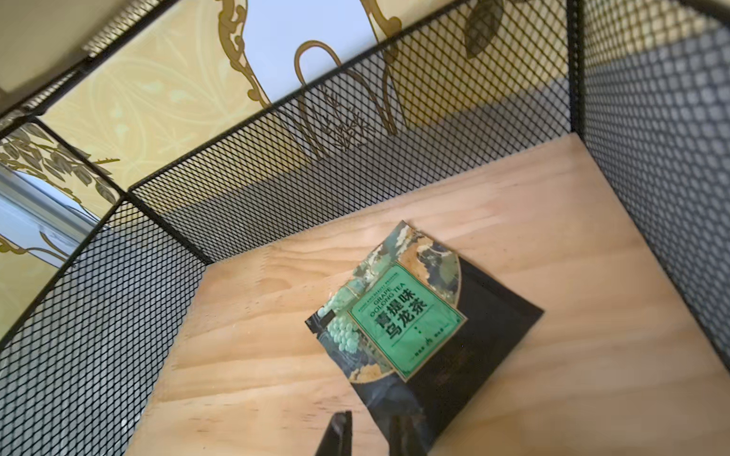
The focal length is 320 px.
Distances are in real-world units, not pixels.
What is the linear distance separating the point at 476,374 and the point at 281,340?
4.34 inches

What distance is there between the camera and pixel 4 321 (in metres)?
0.462

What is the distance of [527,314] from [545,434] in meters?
0.041

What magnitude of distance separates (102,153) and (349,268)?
16.92 inches

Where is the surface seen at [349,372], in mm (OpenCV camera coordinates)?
(-7, 64, 148)

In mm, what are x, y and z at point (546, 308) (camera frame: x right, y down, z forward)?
(73, 30, 128)

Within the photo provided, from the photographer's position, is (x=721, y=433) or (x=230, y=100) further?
(x=230, y=100)

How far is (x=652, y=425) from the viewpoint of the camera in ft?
0.306

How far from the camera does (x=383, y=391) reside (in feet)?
0.440

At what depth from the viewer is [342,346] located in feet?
0.523

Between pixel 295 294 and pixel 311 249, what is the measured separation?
0.036 meters

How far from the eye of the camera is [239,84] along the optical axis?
1.078 feet

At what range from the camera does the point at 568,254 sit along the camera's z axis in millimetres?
138

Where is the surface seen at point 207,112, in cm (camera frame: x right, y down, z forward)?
(-17.4, -11.8, 35.7)

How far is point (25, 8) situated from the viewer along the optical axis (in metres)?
0.312

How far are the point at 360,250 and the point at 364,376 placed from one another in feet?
0.252

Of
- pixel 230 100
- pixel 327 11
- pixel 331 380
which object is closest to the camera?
pixel 331 380

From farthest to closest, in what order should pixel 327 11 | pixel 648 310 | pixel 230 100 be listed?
pixel 230 100, pixel 327 11, pixel 648 310

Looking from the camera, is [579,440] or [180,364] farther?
[180,364]

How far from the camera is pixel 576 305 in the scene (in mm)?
124

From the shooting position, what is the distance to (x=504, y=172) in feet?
0.628

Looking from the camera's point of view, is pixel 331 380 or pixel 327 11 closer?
pixel 331 380

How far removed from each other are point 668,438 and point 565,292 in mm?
51
